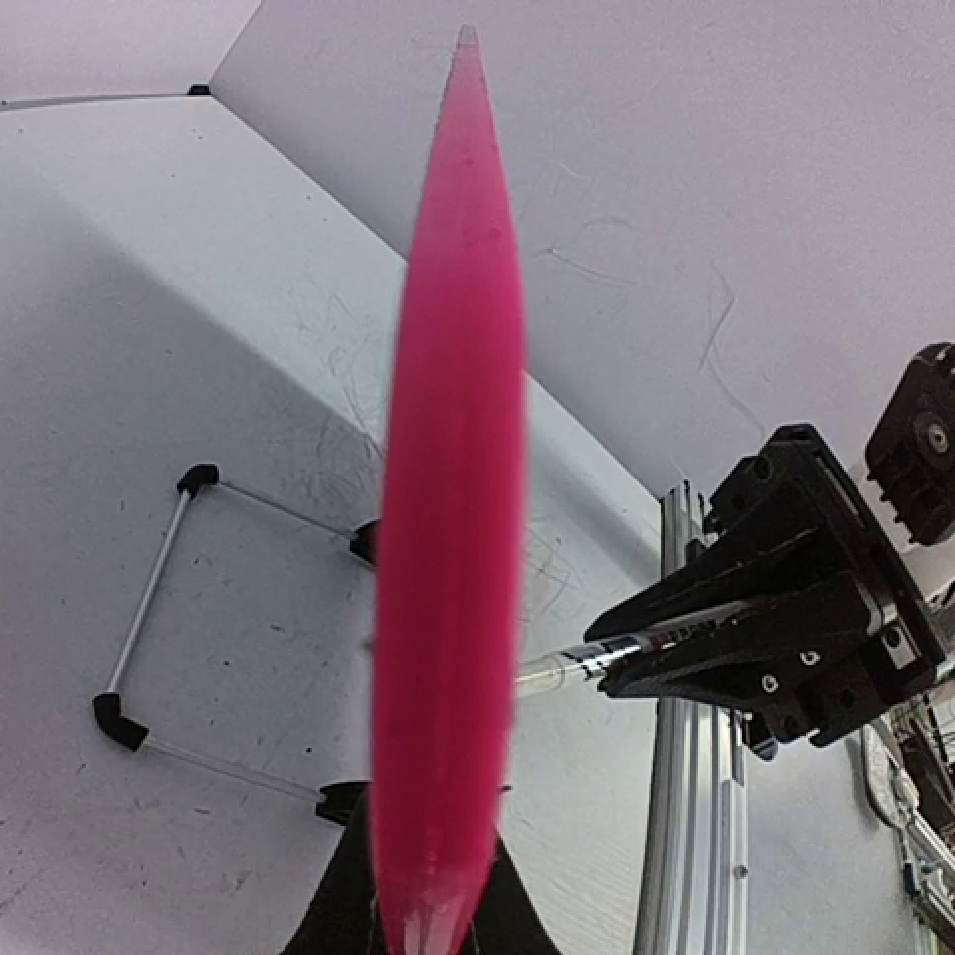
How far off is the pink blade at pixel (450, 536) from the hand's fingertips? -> 5.9 cm
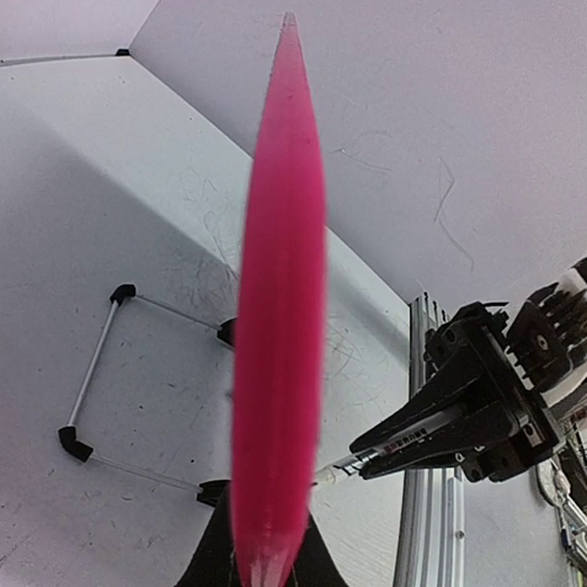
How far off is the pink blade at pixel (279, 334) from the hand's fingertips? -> 5.7 cm
